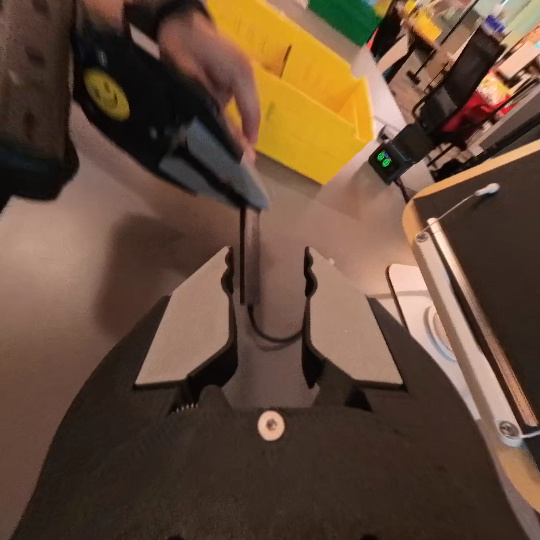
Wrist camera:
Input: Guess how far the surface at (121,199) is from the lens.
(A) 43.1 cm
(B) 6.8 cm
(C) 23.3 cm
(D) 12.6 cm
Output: C
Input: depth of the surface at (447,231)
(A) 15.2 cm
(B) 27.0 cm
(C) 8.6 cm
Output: B
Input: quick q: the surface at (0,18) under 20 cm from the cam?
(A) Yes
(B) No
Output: A
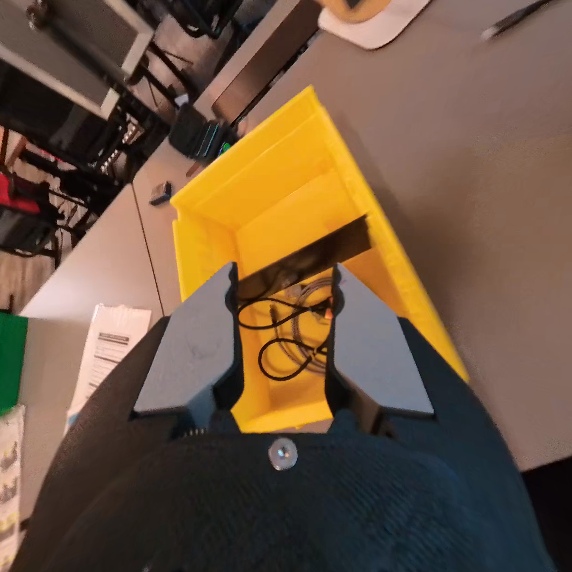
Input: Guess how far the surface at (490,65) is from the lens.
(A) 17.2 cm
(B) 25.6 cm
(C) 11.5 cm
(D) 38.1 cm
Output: B
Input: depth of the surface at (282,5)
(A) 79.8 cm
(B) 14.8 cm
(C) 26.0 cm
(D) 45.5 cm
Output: D
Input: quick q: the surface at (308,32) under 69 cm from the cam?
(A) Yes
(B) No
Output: A
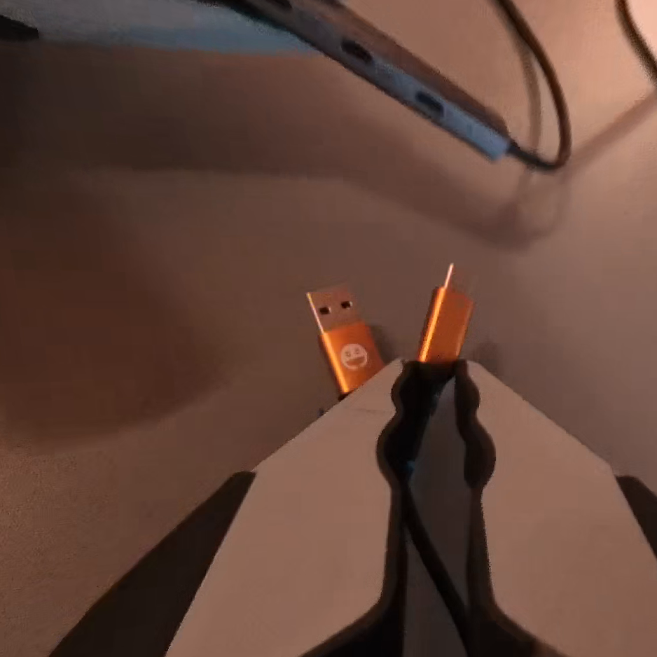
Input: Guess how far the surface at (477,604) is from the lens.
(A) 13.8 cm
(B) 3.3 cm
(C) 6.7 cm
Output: C
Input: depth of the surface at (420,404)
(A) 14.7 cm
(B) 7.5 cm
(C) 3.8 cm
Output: A
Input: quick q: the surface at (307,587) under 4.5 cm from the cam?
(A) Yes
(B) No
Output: B
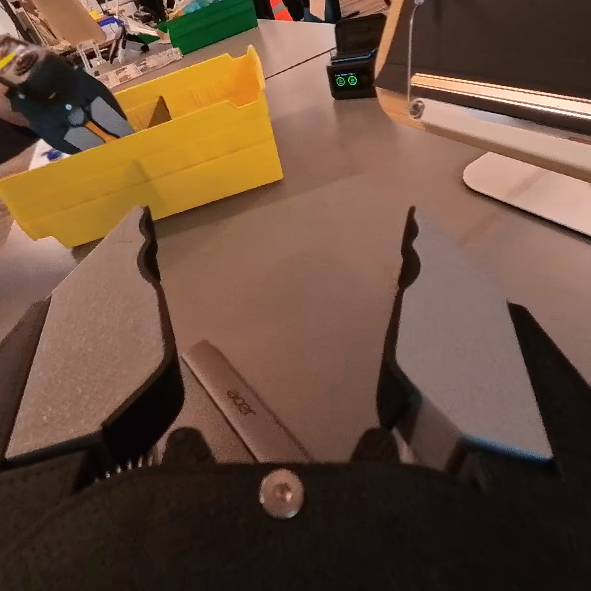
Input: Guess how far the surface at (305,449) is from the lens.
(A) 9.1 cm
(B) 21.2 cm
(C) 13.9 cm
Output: B
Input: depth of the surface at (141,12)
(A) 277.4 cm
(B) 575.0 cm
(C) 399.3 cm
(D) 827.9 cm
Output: C
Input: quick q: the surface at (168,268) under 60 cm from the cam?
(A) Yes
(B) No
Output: A
